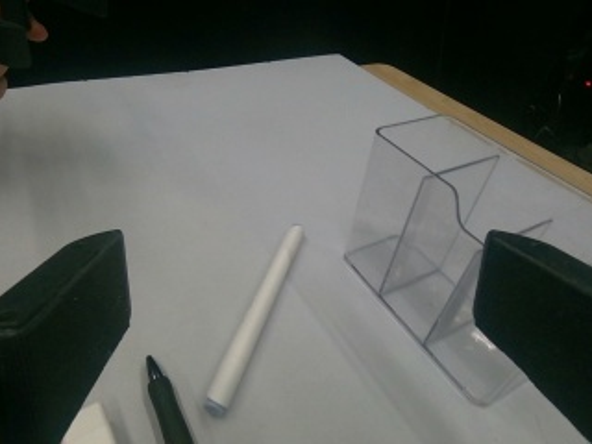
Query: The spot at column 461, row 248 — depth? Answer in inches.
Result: 8.0 in
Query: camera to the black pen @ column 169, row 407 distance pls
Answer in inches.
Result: 7.5 in
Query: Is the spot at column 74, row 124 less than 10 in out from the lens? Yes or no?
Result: no
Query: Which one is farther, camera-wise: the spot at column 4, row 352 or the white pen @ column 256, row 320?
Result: the white pen @ column 256, row 320
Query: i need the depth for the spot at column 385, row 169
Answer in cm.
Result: 23.3 cm
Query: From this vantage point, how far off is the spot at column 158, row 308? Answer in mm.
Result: 242 mm
